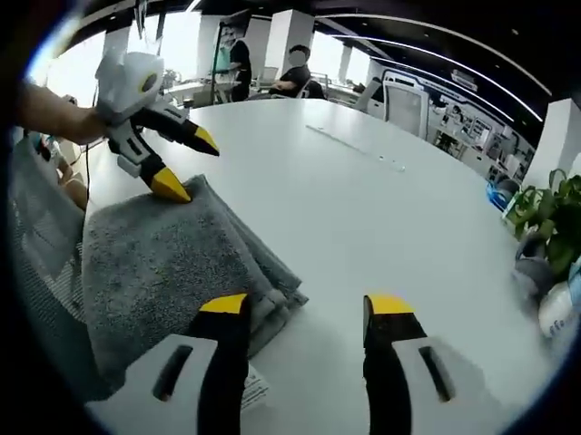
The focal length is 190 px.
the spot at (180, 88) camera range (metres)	1.659
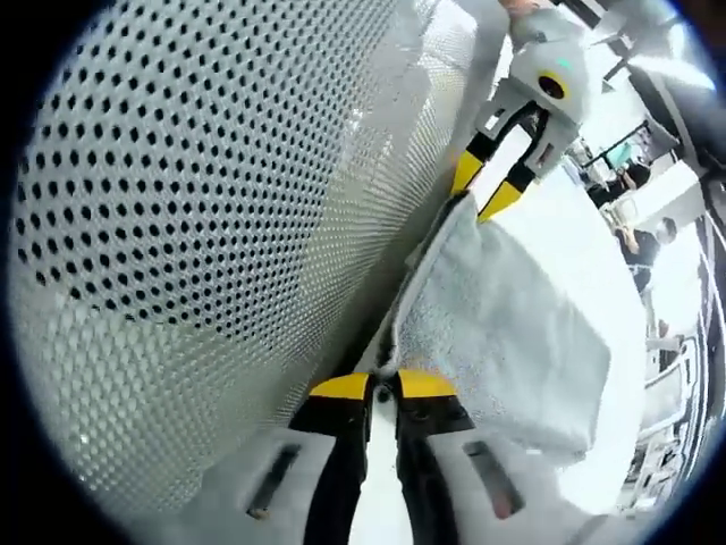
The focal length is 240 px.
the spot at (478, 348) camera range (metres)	0.147
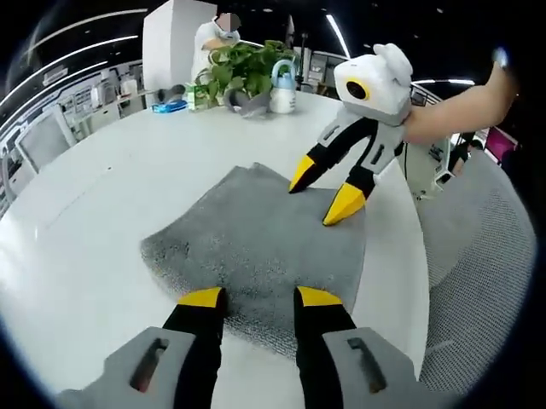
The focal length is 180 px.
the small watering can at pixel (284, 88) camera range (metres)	0.524
